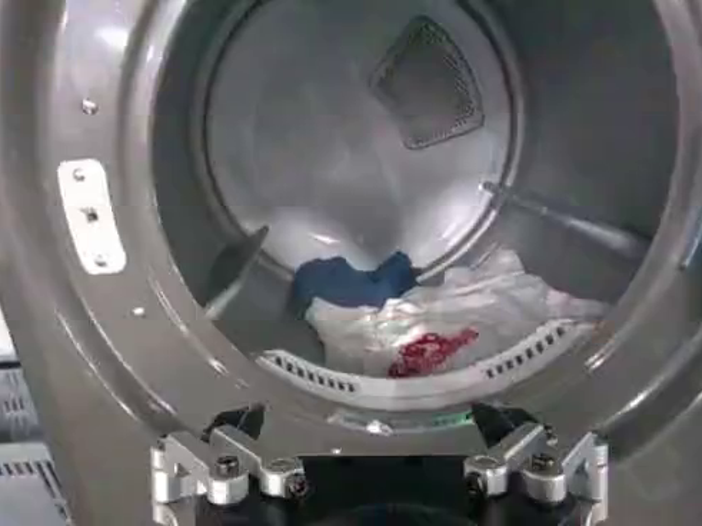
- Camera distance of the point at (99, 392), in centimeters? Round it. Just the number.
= 4
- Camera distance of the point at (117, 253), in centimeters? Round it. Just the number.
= 4
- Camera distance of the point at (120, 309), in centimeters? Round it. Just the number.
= 4
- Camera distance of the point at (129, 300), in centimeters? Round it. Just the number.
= 4
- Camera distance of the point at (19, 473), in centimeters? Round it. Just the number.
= 7
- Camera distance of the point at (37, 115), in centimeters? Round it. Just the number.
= 3
